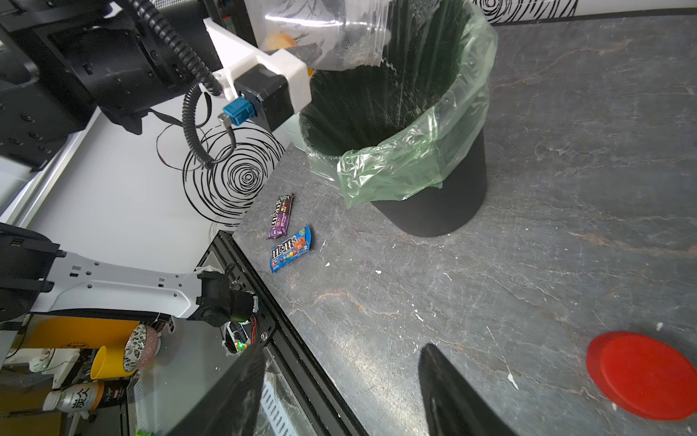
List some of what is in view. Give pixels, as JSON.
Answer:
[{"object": "red lid", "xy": [644, 377]}]

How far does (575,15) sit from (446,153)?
46.6cm

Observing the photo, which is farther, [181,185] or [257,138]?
[257,138]

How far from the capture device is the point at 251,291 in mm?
587

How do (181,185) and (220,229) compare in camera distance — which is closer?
(181,185)

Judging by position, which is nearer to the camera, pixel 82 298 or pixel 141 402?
pixel 82 298

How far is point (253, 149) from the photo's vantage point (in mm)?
758

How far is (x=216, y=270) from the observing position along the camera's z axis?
71.1 cm

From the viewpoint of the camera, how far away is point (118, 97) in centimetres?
19.5

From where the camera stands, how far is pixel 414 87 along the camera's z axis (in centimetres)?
33.8

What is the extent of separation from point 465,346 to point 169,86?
42.9 cm

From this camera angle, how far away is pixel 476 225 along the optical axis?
1.240 feet

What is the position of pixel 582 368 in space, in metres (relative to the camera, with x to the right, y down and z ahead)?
(0.266, 0.155, 0.268)

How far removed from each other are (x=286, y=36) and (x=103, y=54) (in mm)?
139

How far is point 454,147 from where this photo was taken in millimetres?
226

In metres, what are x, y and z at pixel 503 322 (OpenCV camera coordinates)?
(0.213, 0.129, 0.319)

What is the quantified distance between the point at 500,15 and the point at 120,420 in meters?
1.380

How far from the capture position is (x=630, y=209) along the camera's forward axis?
0.958ft
